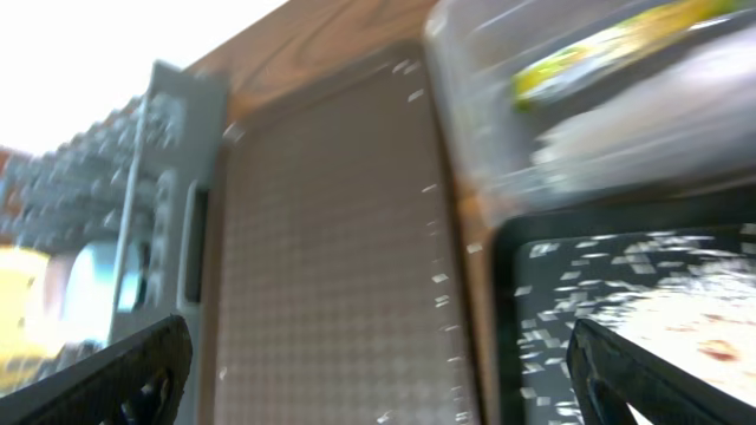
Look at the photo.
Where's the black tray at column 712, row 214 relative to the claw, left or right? right
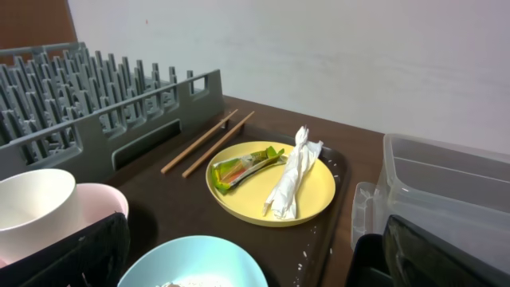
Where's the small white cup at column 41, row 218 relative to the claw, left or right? left
